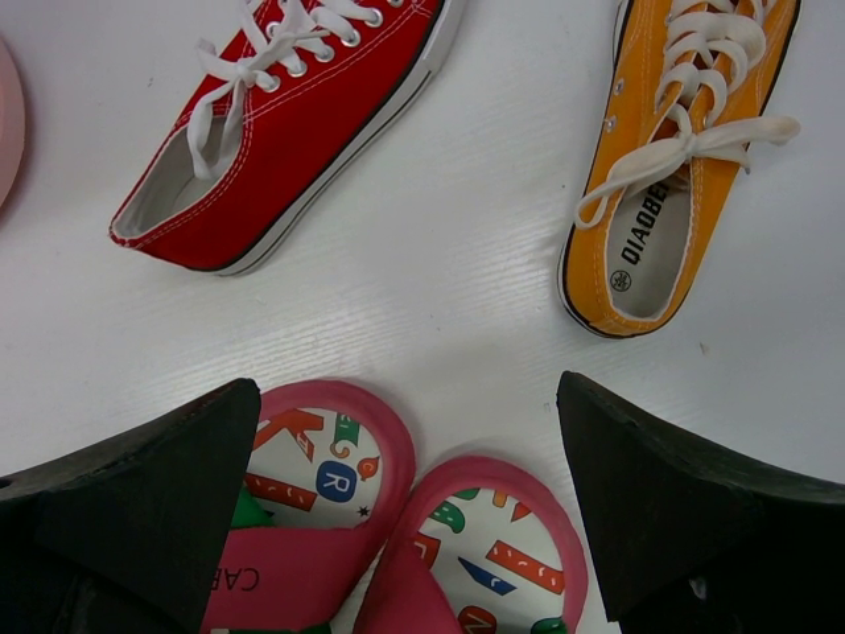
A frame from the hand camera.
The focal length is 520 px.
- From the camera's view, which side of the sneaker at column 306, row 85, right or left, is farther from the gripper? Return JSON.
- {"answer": "left"}
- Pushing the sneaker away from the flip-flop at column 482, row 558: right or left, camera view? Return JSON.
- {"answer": "left"}
